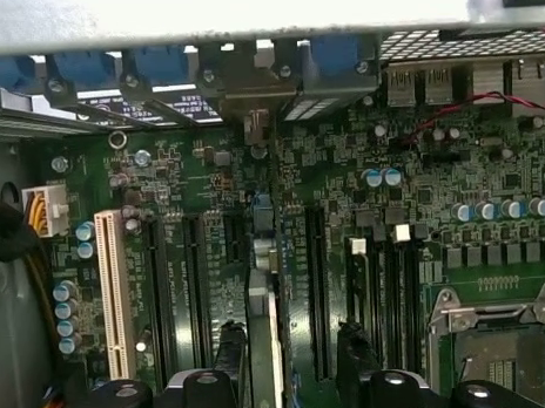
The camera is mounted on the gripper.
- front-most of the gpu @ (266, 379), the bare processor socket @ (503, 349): the gpu
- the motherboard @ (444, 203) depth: 0.238 m
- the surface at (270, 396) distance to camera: 0.173 m
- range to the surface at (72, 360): 0.236 m
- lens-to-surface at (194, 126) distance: 0.226 m
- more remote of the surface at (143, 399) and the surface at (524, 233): the surface at (524, 233)
